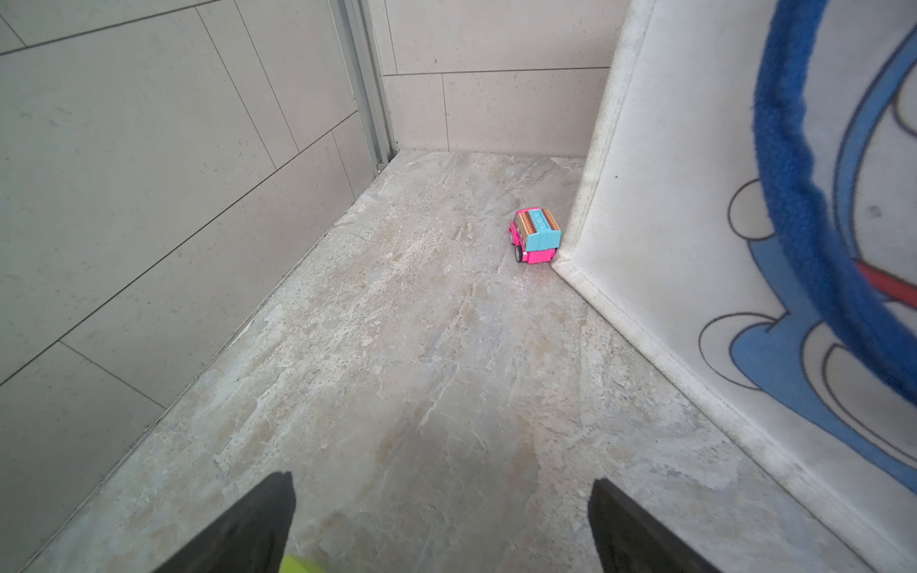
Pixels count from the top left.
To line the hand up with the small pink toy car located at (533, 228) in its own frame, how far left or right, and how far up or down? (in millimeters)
right by 61 millimeters / up by 24 millimeters
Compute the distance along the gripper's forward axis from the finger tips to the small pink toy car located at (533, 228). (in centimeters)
around 17 centimeters
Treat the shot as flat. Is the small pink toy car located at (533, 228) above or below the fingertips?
above
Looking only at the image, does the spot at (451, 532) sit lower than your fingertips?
yes
